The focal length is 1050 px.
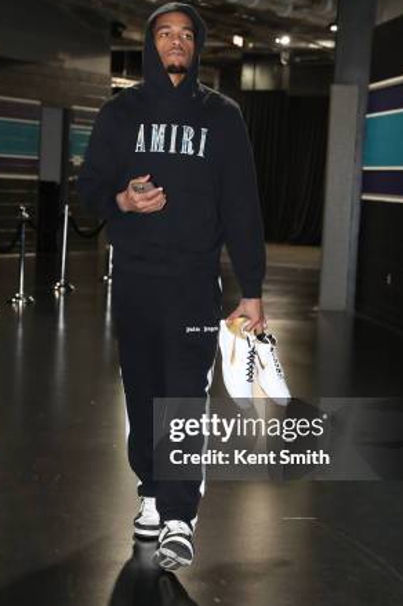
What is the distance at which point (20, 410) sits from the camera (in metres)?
5.44

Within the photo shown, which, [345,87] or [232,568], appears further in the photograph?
[345,87]

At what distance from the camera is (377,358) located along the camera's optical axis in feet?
25.0

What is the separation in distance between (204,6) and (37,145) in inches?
158

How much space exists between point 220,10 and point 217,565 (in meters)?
11.9

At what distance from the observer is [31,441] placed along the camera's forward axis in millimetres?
4832

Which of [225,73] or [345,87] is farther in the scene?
[225,73]

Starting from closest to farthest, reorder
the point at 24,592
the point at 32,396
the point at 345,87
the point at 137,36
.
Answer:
the point at 24,592 < the point at 32,396 < the point at 345,87 < the point at 137,36

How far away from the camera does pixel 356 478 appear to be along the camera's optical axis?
4451mm

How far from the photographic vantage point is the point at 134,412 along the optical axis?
3416 millimetres

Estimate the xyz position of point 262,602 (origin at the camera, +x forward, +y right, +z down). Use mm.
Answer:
(3029, 177, 864)

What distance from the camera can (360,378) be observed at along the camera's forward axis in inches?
266

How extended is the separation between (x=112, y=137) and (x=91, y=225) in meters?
14.8

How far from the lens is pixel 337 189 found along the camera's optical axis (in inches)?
405

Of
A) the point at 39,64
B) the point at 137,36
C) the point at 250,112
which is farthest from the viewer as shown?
the point at 250,112

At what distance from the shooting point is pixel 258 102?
23681mm

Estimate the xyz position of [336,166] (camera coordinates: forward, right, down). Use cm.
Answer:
(1022, 131, -133)

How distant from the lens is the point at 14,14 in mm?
14759

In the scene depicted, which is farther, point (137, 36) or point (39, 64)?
point (137, 36)

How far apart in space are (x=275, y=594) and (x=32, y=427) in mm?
2267

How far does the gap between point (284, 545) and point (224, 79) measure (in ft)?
71.8

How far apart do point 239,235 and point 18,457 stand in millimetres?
1779

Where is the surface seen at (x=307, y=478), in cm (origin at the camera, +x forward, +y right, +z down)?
(437, 44, 73)
